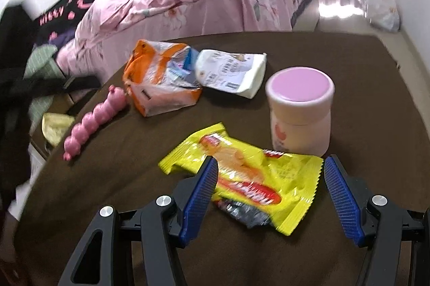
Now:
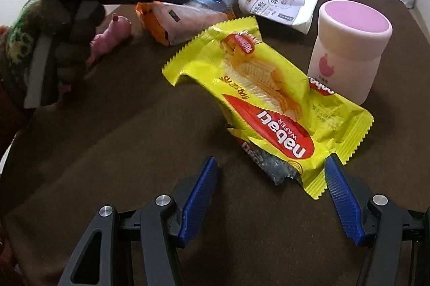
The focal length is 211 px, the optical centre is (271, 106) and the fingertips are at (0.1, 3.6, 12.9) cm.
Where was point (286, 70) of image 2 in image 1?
[244, 149]
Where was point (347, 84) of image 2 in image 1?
[301, 143]
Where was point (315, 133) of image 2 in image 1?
[280, 189]
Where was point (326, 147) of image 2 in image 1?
[291, 196]
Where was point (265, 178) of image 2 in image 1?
[237, 224]
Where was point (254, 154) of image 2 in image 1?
[227, 207]
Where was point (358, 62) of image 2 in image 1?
[307, 125]
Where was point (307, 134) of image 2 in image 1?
[273, 191]
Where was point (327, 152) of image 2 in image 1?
[293, 199]
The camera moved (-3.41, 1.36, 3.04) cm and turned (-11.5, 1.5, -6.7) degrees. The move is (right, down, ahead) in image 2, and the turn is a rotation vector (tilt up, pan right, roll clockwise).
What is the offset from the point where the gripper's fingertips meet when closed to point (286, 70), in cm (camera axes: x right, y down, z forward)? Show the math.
In image 1: (244, 149)
Lens distortion: small
With the camera's turn undone = (244, 149) rotated by (11.5, -1.5, 6.7) degrees = (237, 103)
Parallax in x = 237 − 286 = -49 px
Pixels from centre = 237 − 271 = -34 px
Depth = (focal length × move right − pixels from centre × move ahead) / parallax = (211 × (-3.41) − (-34) × 3.04) / (-49) = (-719.51 − (-103.36)) / (-49) = -616.15 / (-49) = 12.6 cm
Right of the camera = (x − centre x) × depth / focal length = (286 − 271) × 12.6 / 211 = 0.9 cm
Down from the camera = (y − centre y) × depth / focal length = (70 − 106) × 12.6 / 211 = -2.1 cm
Offset = (right, down, depth) − fingertips = (0.9, -2.1, 12.6) − (0.1, 3.6, 12.9) = (0.8, -5.7, -0.3) cm
Is that point where the fingertips would close? no
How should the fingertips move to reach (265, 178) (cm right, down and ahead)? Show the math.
In image 1: (237, 224)
Lens distortion: too large to triangulate
Depth by eye ≈ 11.9 cm
Right of the camera ≈ -0.4 cm
Down from the camera ≈ 4.2 cm
Offset = (right, down, depth) − fingertips = (-0.4, 4.2, 11.9) − (0.1, 3.6, 12.9) = (-0.5, 0.6, -1.0) cm
Is that point where the fingertips would close? yes
